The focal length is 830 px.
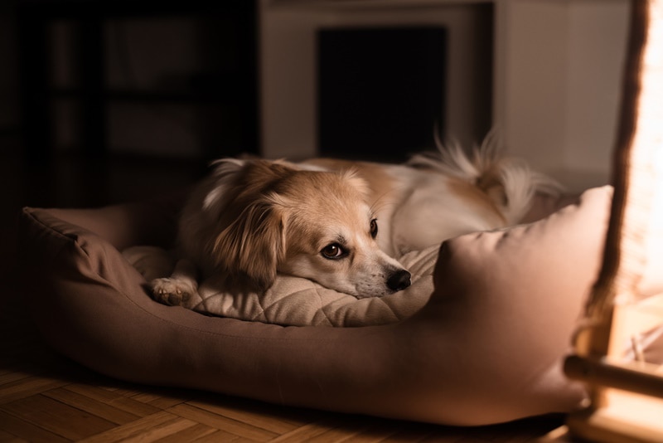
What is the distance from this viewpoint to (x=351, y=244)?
2.05 m

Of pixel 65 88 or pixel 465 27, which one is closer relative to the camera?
pixel 465 27

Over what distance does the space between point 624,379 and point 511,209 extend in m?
1.62

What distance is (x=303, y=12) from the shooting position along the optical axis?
464cm

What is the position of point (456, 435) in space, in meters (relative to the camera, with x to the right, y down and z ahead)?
(0.25, 0.43, 1.67)

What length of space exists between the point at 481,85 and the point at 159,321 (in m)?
2.89

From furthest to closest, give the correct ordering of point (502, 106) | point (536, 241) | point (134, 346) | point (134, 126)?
point (134, 126) > point (502, 106) > point (134, 346) > point (536, 241)

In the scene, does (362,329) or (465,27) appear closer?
(362,329)

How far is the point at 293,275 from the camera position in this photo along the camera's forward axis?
2064 millimetres

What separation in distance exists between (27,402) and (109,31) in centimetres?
535

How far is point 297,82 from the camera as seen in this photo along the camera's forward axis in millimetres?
4738

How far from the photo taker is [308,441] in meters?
1.64

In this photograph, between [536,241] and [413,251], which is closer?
[536,241]

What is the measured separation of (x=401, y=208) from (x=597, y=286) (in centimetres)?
140

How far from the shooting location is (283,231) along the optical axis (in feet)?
6.57

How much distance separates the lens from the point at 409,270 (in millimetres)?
2201

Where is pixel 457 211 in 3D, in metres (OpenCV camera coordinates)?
(0.38, -0.03, 2.49)

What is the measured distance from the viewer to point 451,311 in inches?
62.4

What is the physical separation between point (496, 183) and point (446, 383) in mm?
1257

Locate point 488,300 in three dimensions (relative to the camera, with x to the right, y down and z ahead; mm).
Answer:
(293, 148, 1541)

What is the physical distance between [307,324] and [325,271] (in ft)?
0.65

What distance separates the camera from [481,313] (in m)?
1.55

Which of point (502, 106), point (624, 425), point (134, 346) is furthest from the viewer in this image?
point (502, 106)
